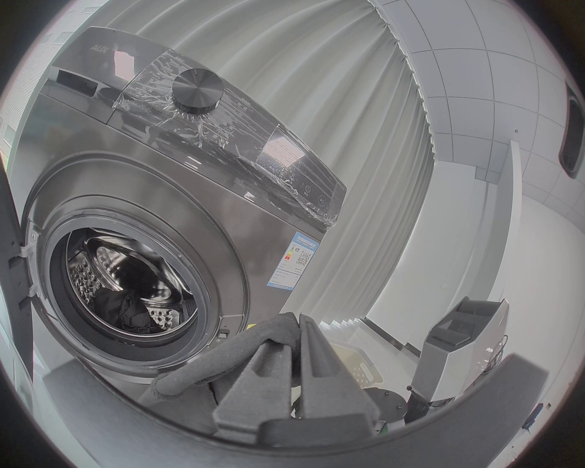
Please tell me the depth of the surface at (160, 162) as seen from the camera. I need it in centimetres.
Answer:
Its depth is about 13.7 centimetres.
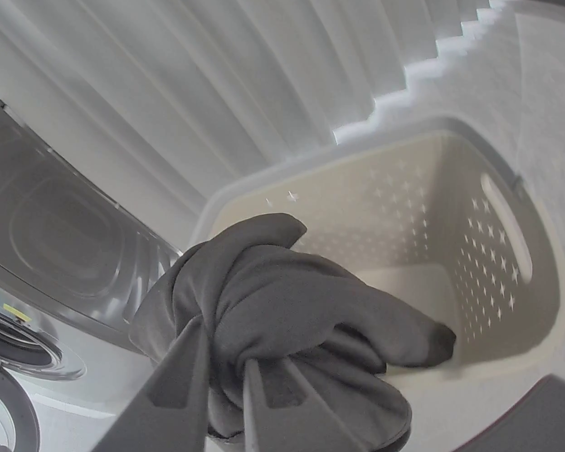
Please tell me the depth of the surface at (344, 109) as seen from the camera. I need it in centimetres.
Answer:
Its depth is about 74.0 centimetres.
